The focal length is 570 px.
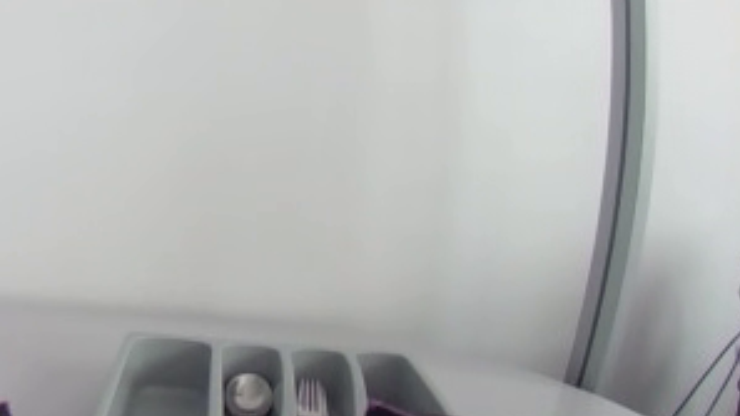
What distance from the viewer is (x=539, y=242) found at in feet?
3.113

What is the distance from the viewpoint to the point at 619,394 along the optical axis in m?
1.039

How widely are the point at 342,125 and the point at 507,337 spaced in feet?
1.499

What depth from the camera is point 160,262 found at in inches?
29.65

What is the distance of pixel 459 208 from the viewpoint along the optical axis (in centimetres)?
89.1

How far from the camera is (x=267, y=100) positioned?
2.551ft

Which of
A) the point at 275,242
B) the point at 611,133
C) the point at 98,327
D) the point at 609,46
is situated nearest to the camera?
the point at 98,327

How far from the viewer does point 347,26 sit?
2.632 ft

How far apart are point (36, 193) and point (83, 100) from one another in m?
0.147

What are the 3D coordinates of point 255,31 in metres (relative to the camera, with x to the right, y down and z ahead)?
(-0.149, -0.251, 0.761)

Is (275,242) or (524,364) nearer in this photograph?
(275,242)

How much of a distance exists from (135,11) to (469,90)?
1.666 ft

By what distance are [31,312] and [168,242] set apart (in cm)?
21.8

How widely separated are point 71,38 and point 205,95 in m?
0.207

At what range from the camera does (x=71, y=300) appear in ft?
2.349

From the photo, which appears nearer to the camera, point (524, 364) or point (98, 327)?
point (98, 327)

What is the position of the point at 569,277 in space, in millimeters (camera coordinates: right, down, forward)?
(367, 113, 981)

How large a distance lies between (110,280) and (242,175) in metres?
0.241

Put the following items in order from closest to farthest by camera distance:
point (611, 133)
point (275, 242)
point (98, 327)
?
point (98, 327)
point (611, 133)
point (275, 242)

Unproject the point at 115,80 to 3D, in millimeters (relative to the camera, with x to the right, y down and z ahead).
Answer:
(-336, -182, 707)

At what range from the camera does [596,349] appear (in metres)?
0.713

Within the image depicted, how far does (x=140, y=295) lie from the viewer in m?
0.749

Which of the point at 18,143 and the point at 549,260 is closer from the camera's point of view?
the point at 18,143
